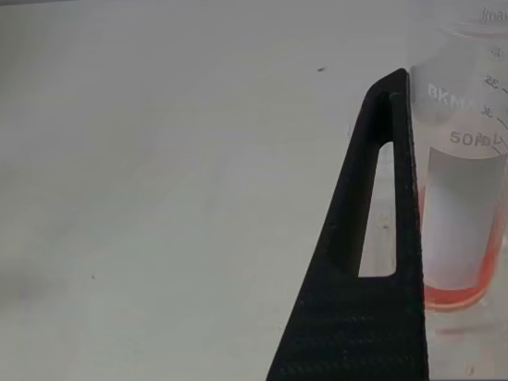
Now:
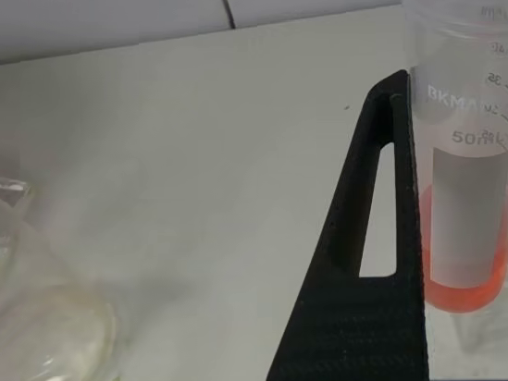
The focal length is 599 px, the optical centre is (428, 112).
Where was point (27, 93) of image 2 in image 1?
out of view
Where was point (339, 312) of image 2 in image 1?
on the gripper
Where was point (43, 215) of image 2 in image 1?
out of view
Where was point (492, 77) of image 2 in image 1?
moved
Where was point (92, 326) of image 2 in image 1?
out of view
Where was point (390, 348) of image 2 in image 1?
on the gripper
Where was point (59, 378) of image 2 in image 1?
out of view
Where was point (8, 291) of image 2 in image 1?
out of view
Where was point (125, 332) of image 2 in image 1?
out of view
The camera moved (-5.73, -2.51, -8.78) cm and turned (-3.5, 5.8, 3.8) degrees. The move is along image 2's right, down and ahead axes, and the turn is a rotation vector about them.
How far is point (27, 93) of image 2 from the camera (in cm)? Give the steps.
Same point in image 1: out of view, so can't triangulate
Depth ≈ 40.2 cm
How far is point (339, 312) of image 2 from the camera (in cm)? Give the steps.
Same point in image 1: it moves with the camera, so can't triangulate
Depth ≈ 7.6 cm
